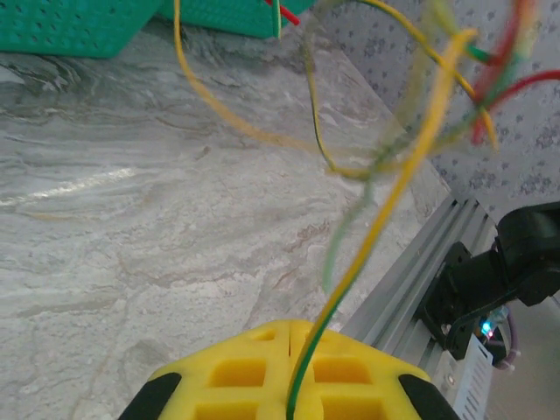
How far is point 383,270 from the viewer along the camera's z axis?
37.7 cm

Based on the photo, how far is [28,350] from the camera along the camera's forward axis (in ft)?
0.550

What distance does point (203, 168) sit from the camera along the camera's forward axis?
299 millimetres

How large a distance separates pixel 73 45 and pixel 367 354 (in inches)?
11.89

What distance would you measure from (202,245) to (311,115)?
27.5 cm

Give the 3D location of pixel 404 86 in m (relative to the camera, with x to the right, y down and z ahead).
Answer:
(0.247, -0.255, 0.699)

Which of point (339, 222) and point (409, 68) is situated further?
point (409, 68)

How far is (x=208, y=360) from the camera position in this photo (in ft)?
0.226

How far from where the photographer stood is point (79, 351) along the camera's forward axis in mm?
179

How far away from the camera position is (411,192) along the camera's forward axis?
52.5cm

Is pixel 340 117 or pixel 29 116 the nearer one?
pixel 29 116

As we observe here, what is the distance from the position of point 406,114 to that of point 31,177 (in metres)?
0.675

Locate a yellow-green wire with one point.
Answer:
(385, 220)

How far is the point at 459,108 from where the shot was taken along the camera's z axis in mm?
654

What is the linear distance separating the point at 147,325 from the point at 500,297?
1.211 ft

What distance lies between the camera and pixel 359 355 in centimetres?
7.0

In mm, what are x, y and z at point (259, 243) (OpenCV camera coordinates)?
(-21, 28, 291)

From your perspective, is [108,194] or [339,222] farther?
[339,222]
